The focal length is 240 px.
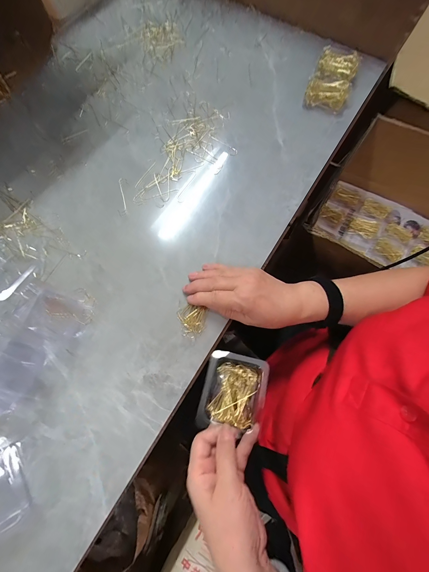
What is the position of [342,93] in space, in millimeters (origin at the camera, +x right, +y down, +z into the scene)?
(217, -326, 410)

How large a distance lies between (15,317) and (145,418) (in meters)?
0.221

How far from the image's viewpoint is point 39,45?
0.482 meters

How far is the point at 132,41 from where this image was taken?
48.9cm

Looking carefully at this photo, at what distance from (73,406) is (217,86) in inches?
23.02

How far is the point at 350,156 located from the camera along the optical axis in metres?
0.592

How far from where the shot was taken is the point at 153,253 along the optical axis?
1.168 feet

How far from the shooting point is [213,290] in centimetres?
30.7

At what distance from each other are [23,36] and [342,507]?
84.6 cm

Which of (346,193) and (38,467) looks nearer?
(38,467)

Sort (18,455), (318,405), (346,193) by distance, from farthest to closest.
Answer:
(346,193)
(18,455)
(318,405)

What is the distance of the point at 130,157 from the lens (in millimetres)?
410

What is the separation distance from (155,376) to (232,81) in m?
0.542

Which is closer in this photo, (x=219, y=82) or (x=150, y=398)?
(x=150, y=398)

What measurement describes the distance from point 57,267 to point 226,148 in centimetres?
32.3

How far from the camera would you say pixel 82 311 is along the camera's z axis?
33.2 cm

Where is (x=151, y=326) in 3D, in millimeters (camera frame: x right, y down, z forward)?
(-85, 55, 327)

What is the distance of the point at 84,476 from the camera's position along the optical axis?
28.3 cm

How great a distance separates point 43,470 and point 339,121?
66.8 cm

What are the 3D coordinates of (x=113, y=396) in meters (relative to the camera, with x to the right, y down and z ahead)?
(-0.127, 0.139, 0.304)

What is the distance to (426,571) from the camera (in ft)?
0.450

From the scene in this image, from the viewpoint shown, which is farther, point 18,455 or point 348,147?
point 348,147

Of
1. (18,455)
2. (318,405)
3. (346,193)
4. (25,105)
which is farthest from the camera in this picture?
(346,193)
